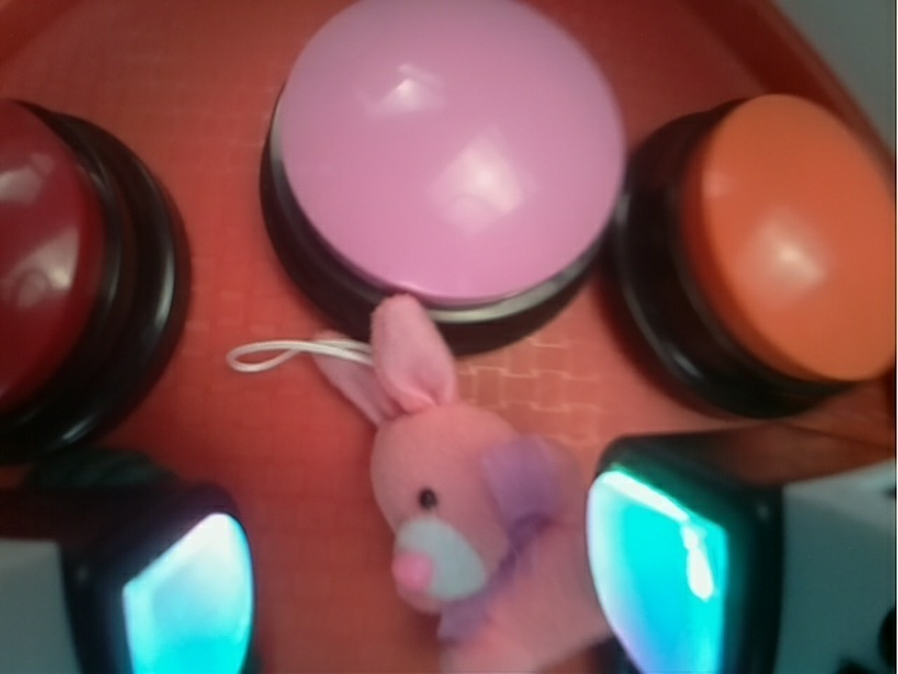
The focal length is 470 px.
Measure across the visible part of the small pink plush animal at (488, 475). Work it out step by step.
Real size: about 3.7 cm
Opposite edges: (384, 513), (562, 449)
Size in the image = sqrt((562 - 384)^2 + (513 - 449)^2) = 189 px
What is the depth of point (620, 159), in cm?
9.3
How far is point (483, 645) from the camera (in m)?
0.09
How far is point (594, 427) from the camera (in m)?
0.12
